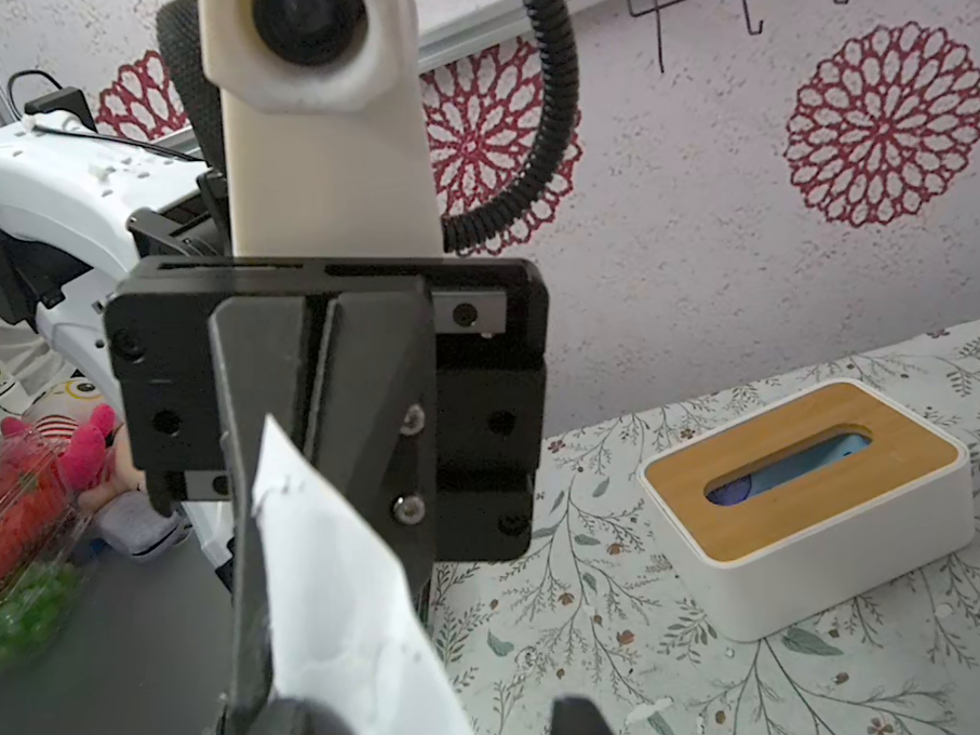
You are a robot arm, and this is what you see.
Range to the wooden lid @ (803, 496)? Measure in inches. around 18.3in
